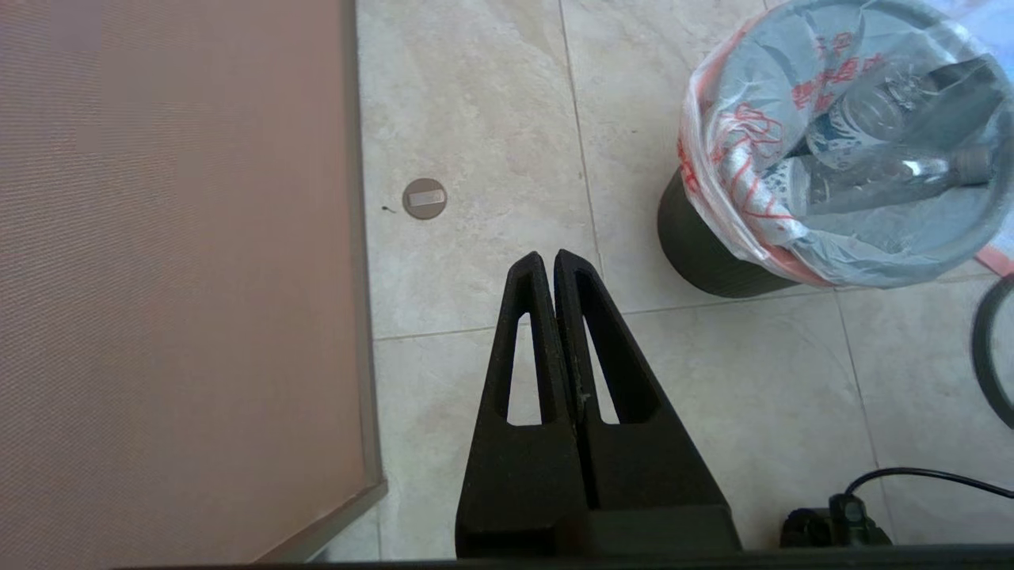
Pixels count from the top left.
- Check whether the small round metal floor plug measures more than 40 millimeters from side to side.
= yes
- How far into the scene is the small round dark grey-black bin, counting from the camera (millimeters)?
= 585
